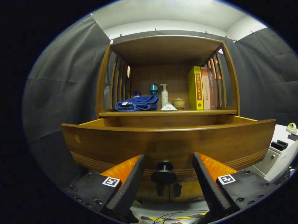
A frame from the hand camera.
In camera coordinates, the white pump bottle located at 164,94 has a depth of 25.6 inches.
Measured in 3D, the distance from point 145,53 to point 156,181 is 25.9 inches.
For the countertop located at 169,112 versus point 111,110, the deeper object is point 111,110.
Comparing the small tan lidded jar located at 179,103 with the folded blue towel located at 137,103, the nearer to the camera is the folded blue towel.
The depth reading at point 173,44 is 16.1 inches.
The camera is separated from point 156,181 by 4.4 inches.
